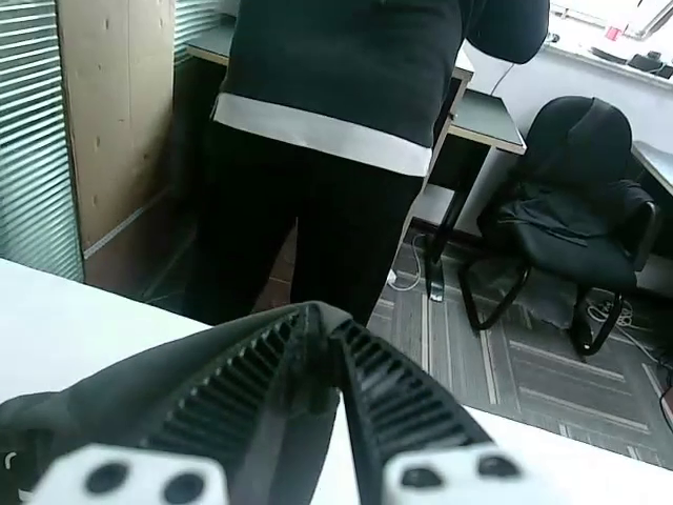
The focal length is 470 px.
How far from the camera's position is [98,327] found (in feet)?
1.744

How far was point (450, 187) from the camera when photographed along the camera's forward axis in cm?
210.4

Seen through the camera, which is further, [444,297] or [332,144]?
[444,297]

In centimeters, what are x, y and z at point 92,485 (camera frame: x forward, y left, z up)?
(7.1, 3.8, -3.5)

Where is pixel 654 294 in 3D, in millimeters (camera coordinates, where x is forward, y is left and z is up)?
(2226, -1439, -192)

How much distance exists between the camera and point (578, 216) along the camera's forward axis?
6.386 ft

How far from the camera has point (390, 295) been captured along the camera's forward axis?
1.974m

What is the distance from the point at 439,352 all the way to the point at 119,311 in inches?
54.31

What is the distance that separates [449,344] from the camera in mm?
1812

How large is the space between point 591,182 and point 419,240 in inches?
31.85

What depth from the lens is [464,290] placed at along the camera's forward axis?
2116 millimetres

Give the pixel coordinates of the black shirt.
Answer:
(96, 395)

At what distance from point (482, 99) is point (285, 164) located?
1492 mm

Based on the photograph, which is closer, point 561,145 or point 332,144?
point 332,144

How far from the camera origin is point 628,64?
6.616 ft

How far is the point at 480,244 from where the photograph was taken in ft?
7.866

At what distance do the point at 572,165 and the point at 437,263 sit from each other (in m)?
0.705

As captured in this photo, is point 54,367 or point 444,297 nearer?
point 54,367

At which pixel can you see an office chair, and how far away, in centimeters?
(573,233), 184.8 centimeters
